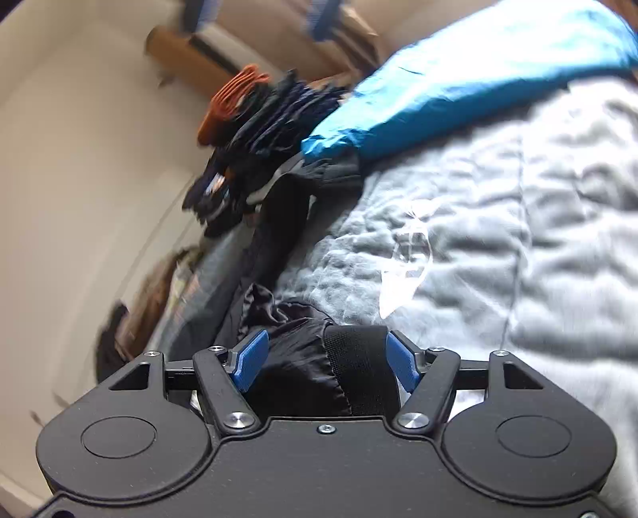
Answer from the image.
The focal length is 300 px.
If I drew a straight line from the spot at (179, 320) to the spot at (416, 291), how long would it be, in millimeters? 1079 millimeters
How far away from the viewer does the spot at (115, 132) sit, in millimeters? 1425 millimeters
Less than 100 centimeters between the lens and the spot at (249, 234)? yes
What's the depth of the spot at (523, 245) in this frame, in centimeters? 17.8 centimeters
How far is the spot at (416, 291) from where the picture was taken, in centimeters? 23.5 centimeters
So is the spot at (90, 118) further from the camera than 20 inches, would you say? yes
